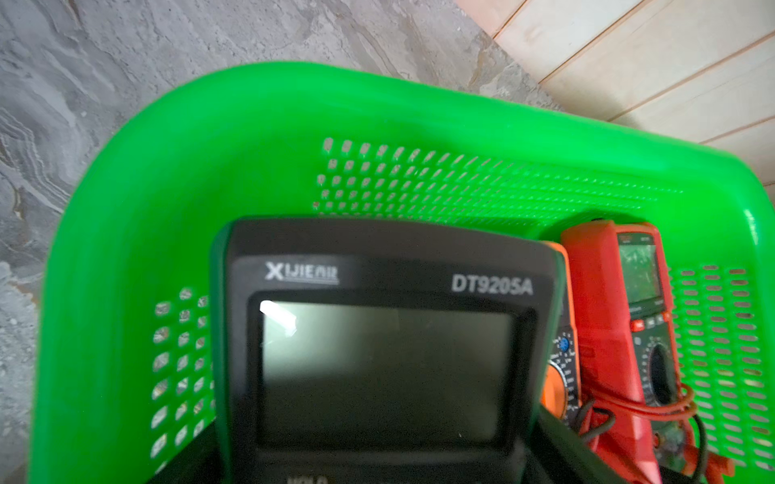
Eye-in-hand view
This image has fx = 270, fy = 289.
[request] How far is the green basket seen at <267, 138> beyond where the jaws currently end, along the gripper axis in mm?
[reply] 31 millimeters.
[request] How far is the red multimeter seen at <623, 298> beyond where the jaws currently end, along the gripper axis in mm?
[reply] 79 millimeters.
[request] Along the gripper's own up/down axis, how far is the green basket seen at <267, 138> from the gripper's pointing line in mm?
[reply] Up: 78 millimeters.
[request] I need to line up with the red multimeter seen at <623, 298>. How far sideways in mm?
[reply] Right: 156 millimeters.
[request] Work out how far left or right the green basket seen at <267, 138> is from the claw. (Unit: mm)
[reply] Left: 36 millimeters.
